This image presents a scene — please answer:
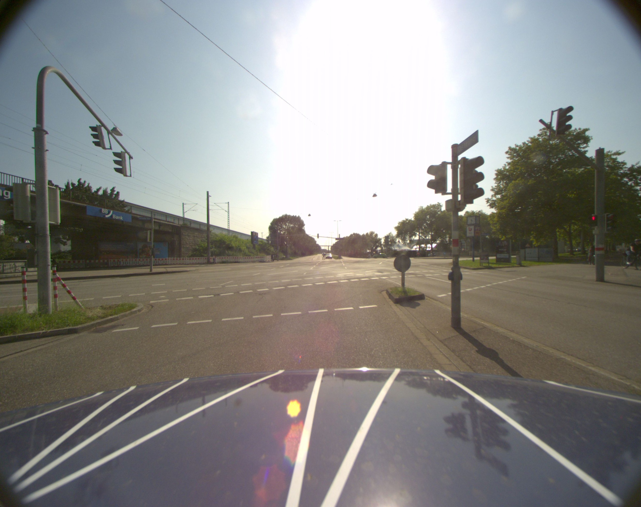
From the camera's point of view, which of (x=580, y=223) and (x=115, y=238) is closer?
(x=115, y=238)

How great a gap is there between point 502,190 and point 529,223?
6.68 metres

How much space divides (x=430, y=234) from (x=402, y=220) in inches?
517

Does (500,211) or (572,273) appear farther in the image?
(500,211)

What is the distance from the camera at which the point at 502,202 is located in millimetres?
30432

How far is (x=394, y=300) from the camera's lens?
23.0ft

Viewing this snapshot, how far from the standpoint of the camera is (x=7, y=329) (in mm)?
4509

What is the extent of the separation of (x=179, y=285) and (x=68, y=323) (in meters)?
7.21

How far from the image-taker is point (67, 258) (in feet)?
104

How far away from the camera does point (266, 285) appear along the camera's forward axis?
11.4 m

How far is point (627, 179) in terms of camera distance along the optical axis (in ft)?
81.4

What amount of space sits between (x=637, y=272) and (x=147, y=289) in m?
27.7

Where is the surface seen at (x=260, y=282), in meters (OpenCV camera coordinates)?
(-3.42, 1.47, 12.51)

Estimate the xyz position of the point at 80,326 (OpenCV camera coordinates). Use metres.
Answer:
(-5.48, 1.60, 5.11)

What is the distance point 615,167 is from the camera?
2549 cm

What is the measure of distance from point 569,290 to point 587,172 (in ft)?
93.8

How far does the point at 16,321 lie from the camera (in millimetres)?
4639

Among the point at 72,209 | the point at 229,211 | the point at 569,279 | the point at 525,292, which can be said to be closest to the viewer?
the point at 525,292

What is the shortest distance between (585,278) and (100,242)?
47117mm

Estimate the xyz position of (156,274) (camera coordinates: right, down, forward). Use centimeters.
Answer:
(-1247, 138, 1700)

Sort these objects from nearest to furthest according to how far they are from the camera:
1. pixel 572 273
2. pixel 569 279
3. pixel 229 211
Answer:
pixel 569 279
pixel 572 273
pixel 229 211

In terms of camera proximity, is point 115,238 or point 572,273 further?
point 115,238

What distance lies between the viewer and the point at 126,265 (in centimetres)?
3045
